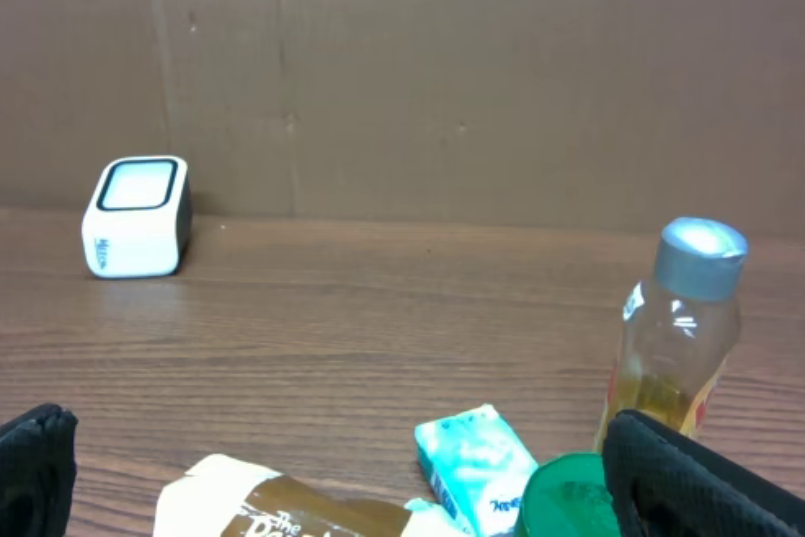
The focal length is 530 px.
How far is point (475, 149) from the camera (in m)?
0.582
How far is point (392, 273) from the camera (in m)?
0.520
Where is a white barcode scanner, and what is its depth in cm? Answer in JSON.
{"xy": [136, 226], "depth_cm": 50.2}
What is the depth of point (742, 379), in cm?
37.0
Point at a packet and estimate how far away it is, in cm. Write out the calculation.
Position in the image: (477, 462)
Opposite edges: (437, 493), (526, 449)
Size in pixels = √((526 − 437)² + (493 − 449)²) = 99 px
True size ≈ 5.4 cm
Depth = focal length × true size ÷ size in pixels = 530 × 5.4 ÷ 99 = 28.9 cm
